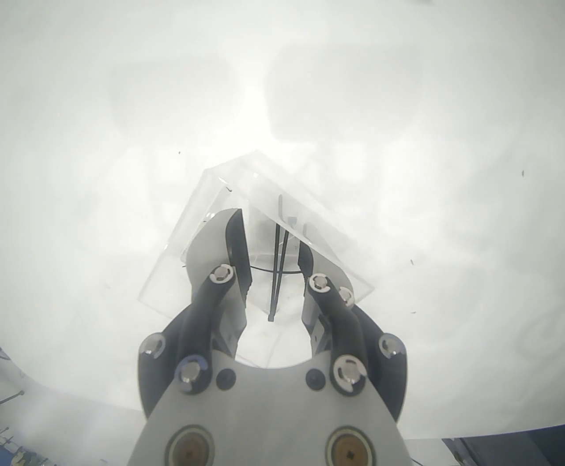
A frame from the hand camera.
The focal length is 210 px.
Find the real distance, not the image one, between the point at [182, 108] and the white tabletop located at [442, 131]. Measure in centimetres.
14.2
Can you tell if the point at [292, 112] is more than 6.7cm away from the camera? Reply YES or NO.
YES.
distance from camera to the white tabletop located at [442, 131] (centimetres)?
10.6
I want to know how far the point at [417, 277] is from the point at [408, 239]. Measure in centimetres.
3.3
Would you say the point at [417, 277] sits under 20cm away from the camera? Reply YES or NO.
YES.
So which is further, the point at [469, 423] or the point at [408, 239]?
point at [469, 423]
Depth check: which is nearer the camera, the point at [344, 295] or the point at [457, 266]?
point at [344, 295]
